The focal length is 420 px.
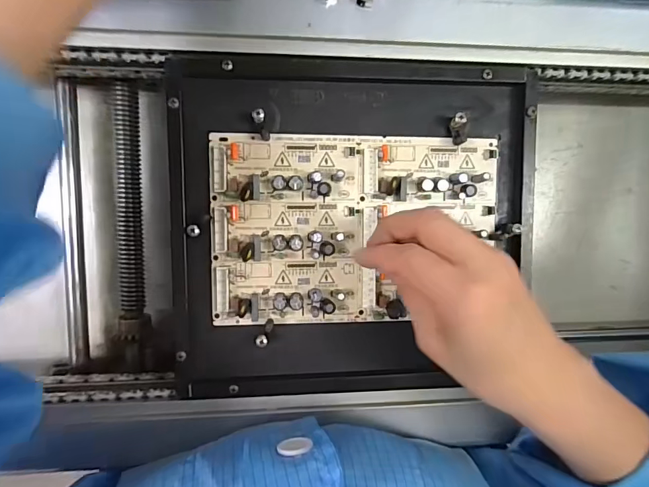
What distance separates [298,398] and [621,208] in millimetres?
388

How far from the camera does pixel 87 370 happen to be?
370 mm

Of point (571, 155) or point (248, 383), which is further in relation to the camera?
point (571, 155)

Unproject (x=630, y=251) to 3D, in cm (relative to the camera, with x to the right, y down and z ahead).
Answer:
(32.2, 0.8, 44.2)

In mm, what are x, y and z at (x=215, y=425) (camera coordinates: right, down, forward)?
(-79, 132, 308)

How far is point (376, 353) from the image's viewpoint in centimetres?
32.5

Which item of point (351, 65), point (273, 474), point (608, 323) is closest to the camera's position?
point (273, 474)

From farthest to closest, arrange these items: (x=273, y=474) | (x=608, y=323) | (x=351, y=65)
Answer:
(x=608, y=323), (x=351, y=65), (x=273, y=474)

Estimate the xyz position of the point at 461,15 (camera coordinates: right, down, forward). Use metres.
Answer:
(0.096, -0.160, 0.297)

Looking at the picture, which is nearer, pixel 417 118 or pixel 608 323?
pixel 417 118

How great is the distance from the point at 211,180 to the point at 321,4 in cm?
14.1

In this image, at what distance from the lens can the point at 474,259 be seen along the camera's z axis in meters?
0.219

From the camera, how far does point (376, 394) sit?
32.7 centimetres

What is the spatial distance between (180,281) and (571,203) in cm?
38.9

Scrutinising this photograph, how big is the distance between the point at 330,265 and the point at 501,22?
0.211 m

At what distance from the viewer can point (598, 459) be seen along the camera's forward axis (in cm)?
22.7

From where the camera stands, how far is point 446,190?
314 millimetres

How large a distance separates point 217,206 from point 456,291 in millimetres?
175

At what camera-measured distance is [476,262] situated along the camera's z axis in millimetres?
218

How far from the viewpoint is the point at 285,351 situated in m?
0.320

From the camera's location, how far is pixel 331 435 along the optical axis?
9.93 inches

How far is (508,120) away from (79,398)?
0.373m

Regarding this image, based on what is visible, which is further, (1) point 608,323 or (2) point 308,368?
(1) point 608,323
